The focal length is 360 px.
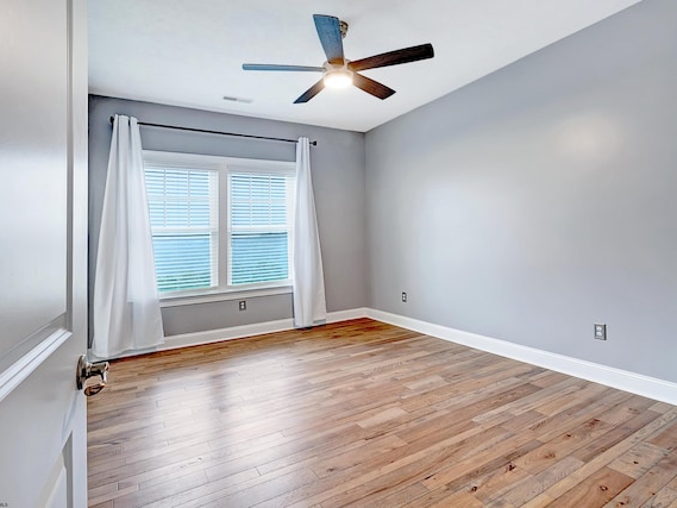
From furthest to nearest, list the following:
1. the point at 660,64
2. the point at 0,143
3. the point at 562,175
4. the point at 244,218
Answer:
1. the point at 244,218
2. the point at 562,175
3. the point at 660,64
4. the point at 0,143

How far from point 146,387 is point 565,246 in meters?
3.56

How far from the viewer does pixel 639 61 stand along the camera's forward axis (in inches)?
99.7

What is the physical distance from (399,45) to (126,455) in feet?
11.1

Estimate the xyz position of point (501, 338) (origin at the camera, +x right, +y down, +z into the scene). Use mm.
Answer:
(1557, 808, 3488)

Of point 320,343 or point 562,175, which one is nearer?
point 562,175

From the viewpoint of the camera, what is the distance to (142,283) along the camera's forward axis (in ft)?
12.1

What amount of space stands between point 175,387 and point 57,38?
279 centimetres

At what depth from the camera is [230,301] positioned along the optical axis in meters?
4.31

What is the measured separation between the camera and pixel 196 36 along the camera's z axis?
2704mm

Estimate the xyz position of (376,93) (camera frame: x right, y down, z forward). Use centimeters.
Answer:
(31, -131, 296)

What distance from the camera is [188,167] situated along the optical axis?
4.06m

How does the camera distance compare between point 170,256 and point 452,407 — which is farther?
point 170,256

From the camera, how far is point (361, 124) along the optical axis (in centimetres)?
487

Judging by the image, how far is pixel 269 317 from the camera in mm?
4555

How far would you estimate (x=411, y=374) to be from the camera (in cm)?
307

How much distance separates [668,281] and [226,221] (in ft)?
13.1

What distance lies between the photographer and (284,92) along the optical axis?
3.72 metres

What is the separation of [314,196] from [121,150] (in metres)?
2.23

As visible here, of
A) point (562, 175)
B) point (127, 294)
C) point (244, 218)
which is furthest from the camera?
point (244, 218)

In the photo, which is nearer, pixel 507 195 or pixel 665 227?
pixel 665 227

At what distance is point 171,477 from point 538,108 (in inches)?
145

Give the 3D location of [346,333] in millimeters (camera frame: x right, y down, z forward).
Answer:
(98, 964, 4396)
